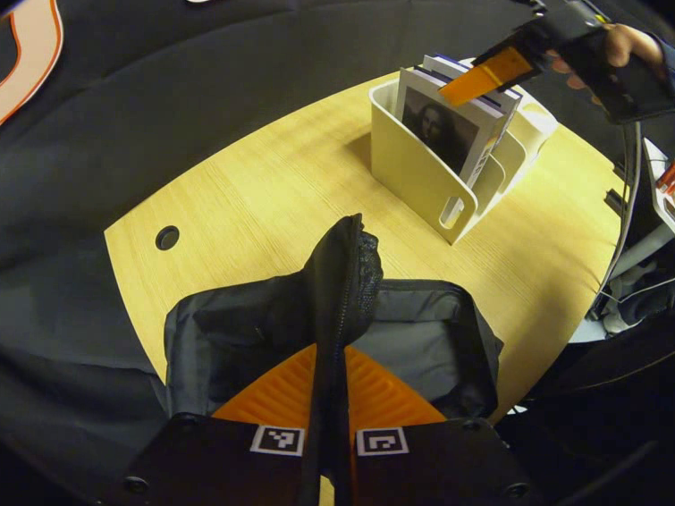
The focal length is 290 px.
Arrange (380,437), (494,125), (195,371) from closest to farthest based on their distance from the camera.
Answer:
(380,437) < (494,125) < (195,371)

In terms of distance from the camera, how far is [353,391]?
10.1 centimetres

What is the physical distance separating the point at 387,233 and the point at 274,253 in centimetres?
18.8

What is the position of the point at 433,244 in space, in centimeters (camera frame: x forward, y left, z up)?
(45.5, -15.8, 1.5)

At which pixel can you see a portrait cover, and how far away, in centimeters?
(445, 130), 33.1 centimeters

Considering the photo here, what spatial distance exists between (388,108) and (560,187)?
1.511 feet

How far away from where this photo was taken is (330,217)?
1.583ft

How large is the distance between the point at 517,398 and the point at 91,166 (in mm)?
854

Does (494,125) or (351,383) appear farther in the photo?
(494,125)

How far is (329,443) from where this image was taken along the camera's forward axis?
6.9cm

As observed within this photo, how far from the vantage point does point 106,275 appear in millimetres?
504

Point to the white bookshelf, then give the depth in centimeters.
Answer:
(423, 169), 38.1 centimeters

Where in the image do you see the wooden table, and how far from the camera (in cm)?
(258, 188), 51.6 cm

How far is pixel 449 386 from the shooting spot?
0.336 metres

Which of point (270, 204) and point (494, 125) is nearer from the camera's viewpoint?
point (494, 125)

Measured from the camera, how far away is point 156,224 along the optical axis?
1.609ft

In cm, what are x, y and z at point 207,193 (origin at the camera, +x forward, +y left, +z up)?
(51.6, 25.8, 13.2)

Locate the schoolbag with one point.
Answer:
(330, 332)

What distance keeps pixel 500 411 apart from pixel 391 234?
0.382m

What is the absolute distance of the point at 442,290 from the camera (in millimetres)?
363

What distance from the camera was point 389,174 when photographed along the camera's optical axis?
47.0cm
